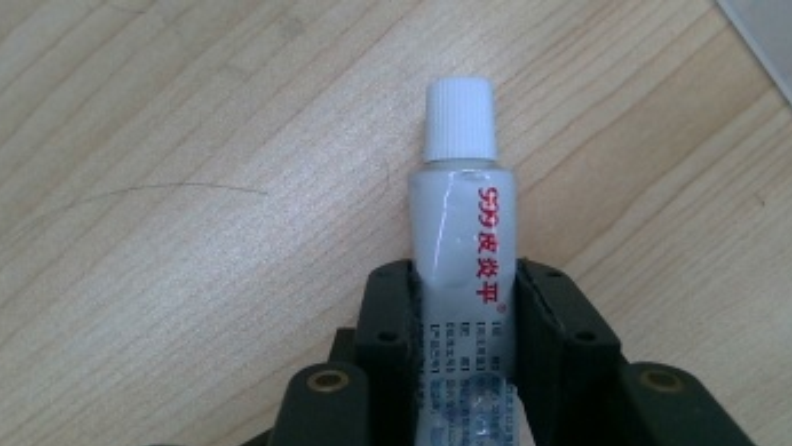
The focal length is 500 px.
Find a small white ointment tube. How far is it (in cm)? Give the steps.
Location: (465, 309)
Edges: (420, 313), (513, 313)
Size in the image = 513 - 420 = 93 px
Real size ≈ 1.7 cm
Distance = focal length × real size / size in the image = 500 × 1.7 / 93 = 9.1 cm
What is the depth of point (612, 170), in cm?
11.3
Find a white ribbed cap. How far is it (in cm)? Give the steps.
Location: (458, 117)
Edges: (460, 78), (460, 158)
Size in the image = 158 - 78 = 80 px
Real size ≈ 1.4 cm
Distance = focal length × real size / size in the image = 500 × 1.4 / 80 = 8.8 cm
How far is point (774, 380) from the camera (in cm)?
11.7
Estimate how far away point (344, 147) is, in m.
0.11
